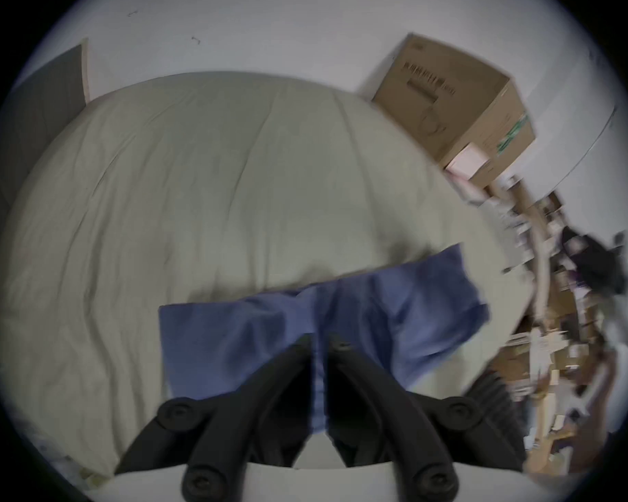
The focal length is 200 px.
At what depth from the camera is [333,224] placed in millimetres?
266

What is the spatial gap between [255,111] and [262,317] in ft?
1.499

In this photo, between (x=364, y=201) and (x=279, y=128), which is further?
(x=279, y=128)

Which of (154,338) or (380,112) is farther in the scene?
(380,112)

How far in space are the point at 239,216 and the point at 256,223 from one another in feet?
0.077

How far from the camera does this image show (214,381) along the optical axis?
0.131m

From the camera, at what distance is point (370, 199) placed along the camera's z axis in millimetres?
323

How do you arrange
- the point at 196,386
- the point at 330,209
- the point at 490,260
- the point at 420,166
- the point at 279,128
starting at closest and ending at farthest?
the point at 196,386 < the point at 330,209 < the point at 279,128 < the point at 490,260 < the point at 420,166

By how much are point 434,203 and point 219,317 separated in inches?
19.54

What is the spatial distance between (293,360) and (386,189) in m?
0.363

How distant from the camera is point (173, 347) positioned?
0.130 m

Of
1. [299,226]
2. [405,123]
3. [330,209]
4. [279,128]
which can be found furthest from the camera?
[405,123]

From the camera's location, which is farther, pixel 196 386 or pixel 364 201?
pixel 364 201

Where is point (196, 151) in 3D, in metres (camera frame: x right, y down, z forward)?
(-0.195, -0.166, 0.260)

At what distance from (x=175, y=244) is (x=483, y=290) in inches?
22.26

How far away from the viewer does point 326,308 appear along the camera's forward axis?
0.200 metres

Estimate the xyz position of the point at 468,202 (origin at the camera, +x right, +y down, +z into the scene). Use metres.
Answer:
(0.550, -0.178, 0.540)

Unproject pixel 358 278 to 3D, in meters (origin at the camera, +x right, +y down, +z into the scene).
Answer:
(0.053, 0.033, 0.227)

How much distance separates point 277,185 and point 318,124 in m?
0.276

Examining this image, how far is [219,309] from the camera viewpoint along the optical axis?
16.0 centimetres

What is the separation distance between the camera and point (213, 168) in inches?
9.91

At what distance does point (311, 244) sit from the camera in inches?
9.38

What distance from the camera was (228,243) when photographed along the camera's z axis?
0.671ft
